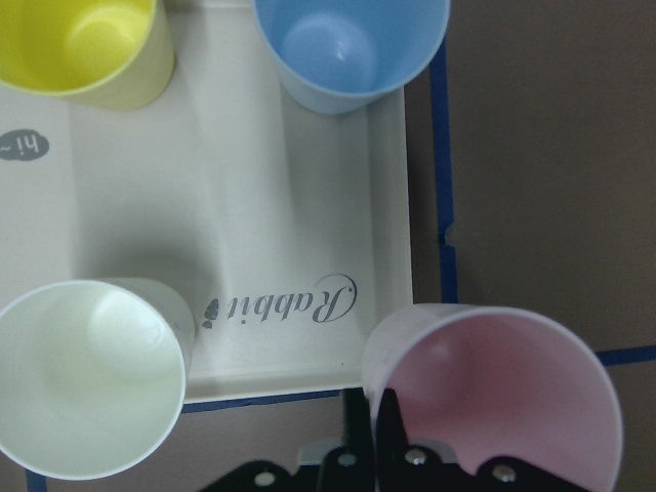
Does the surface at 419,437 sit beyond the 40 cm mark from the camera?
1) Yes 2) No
2
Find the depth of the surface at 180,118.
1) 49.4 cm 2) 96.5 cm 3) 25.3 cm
3
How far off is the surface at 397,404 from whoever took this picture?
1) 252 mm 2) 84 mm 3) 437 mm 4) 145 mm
4
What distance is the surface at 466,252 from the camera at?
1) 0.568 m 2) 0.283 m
2
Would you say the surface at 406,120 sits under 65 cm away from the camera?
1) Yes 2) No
1
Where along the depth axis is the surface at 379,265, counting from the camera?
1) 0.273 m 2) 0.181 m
1
